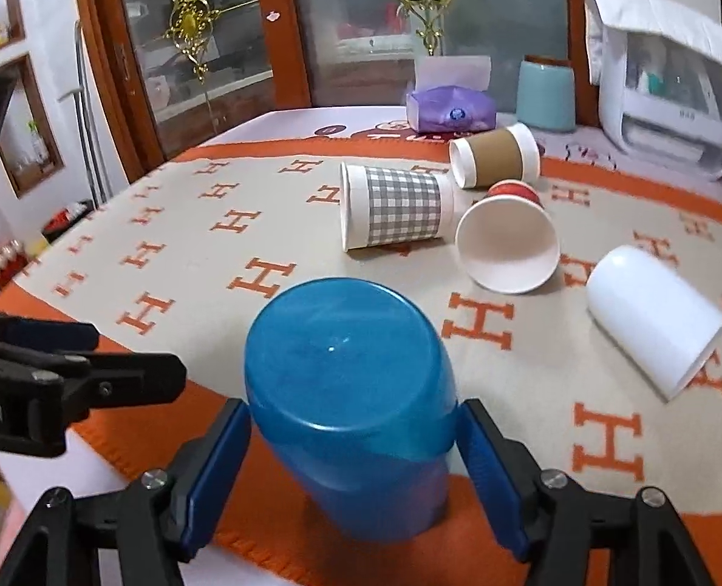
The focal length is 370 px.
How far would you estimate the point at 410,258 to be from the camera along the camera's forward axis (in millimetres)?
291

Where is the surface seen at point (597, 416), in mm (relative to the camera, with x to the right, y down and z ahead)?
(131, 67, 166)

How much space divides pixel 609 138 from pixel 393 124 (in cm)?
40.6

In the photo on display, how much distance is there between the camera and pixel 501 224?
0.234 meters

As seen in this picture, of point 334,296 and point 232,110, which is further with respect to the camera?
point 232,110

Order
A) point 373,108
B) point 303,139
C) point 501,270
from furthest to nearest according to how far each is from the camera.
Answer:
point 373,108 > point 303,139 > point 501,270

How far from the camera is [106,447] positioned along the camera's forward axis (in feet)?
0.583

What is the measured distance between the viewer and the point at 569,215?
325 mm

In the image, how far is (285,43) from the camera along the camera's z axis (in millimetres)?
726

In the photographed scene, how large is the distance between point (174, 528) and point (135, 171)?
148.1cm

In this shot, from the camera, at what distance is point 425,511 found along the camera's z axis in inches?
4.79

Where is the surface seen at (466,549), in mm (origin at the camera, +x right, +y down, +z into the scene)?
(47, 110, 128)

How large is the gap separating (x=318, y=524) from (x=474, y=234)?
0.200 metres

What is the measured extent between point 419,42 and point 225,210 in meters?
0.584

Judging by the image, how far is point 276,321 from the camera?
0.109 meters

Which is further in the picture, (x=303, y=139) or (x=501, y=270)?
(x=303, y=139)

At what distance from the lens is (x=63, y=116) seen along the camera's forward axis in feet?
3.308

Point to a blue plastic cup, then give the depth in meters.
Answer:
[352,405], 0.089 meters
